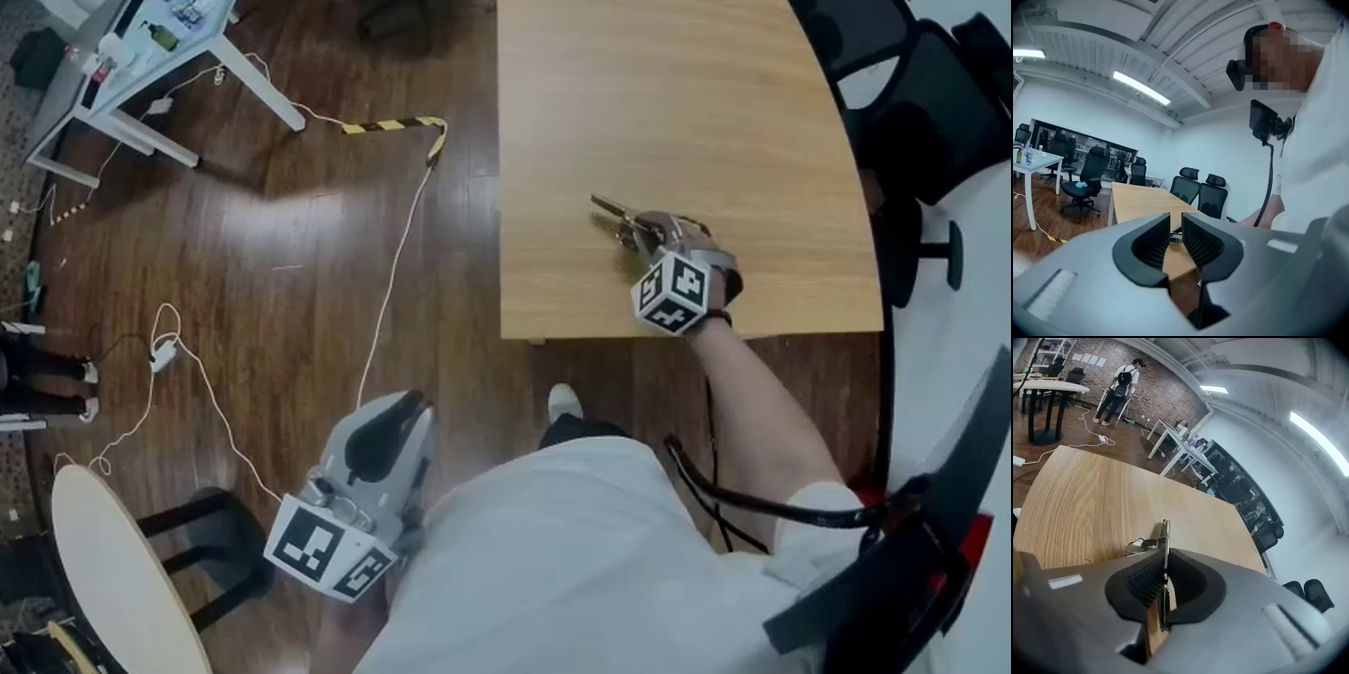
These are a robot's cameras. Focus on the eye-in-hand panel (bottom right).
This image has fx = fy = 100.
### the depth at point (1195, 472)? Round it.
The camera is 2.9 meters from point (1195, 472).

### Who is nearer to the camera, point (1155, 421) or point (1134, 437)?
Point (1134, 437) sits closer.

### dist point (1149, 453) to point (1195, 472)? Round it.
I get 1.6 meters.

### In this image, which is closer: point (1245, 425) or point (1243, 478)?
Point (1243, 478) sits closer.

